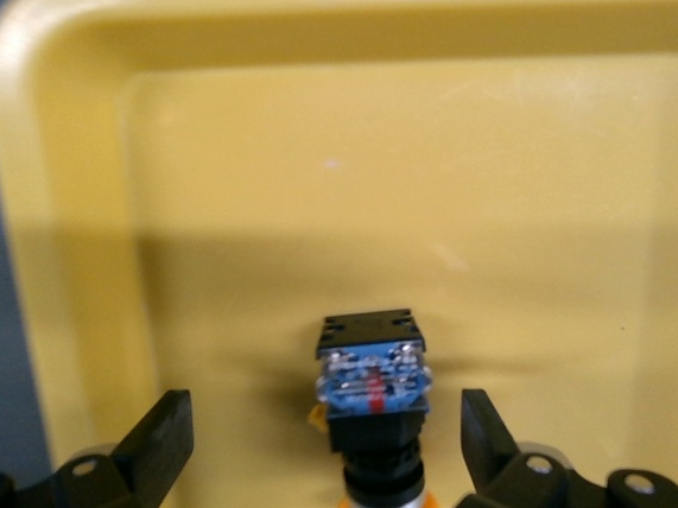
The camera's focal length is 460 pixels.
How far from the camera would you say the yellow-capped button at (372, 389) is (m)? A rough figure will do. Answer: 0.15 metres
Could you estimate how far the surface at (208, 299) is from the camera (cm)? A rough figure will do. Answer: 17 centimetres
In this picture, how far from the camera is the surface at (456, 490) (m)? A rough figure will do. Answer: 0.19 metres
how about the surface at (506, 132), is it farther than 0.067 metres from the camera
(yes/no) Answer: yes
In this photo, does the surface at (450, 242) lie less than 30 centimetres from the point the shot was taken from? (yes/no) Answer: yes
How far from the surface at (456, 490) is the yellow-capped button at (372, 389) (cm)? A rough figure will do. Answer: 8 centimetres
